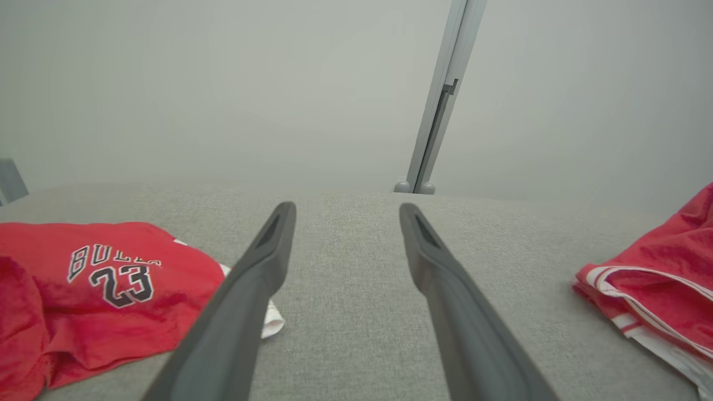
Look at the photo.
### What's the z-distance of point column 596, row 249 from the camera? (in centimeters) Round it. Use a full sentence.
In camera coordinates, point column 596, row 249 has a depth of 33cm.

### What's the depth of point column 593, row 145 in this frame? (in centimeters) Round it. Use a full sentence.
Point column 593, row 145 has a depth from the camera of 70cm.

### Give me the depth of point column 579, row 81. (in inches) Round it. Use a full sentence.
The distance between the lens and point column 579, row 81 is 24in.

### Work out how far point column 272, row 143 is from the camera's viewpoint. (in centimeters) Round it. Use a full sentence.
Looking through the camera, point column 272, row 143 is about 64cm away.

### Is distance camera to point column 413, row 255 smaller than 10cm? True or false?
True.

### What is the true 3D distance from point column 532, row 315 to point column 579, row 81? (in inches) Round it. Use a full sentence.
distance from point column 532, row 315 to point column 579, row 81 is roughly 26in

